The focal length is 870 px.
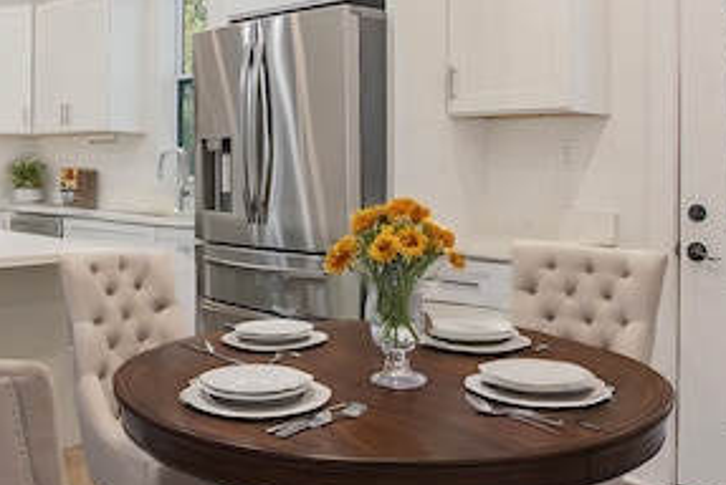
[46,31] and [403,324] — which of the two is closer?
[403,324]

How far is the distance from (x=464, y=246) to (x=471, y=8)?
39.2 inches

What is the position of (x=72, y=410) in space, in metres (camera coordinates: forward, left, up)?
(3.22, 1.11, -0.64)

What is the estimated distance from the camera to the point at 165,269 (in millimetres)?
2641

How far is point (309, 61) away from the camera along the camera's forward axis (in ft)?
11.7

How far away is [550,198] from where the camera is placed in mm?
3782

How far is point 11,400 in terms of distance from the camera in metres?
1.09

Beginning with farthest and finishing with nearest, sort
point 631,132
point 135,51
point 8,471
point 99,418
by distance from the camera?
point 135,51 > point 631,132 > point 99,418 > point 8,471

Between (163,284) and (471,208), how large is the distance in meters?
1.72

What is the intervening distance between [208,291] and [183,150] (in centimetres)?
148

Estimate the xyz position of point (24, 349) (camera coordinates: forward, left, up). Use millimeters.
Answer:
(3023, 1224, -393)

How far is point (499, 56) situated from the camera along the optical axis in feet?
11.9

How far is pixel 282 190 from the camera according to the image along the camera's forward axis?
12.2ft

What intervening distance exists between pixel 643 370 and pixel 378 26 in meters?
1.94

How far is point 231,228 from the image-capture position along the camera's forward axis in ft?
13.0

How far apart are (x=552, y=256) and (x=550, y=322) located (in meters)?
0.20

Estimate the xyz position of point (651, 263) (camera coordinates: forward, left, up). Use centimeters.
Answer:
(262, -79, -5)

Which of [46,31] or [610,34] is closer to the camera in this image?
[610,34]

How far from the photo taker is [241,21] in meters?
4.07

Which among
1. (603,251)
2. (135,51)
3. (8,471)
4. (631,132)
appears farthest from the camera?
(135,51)

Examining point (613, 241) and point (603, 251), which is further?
point (613, 241)

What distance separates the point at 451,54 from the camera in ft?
12.4

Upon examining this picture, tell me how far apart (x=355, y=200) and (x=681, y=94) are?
1.27 meters
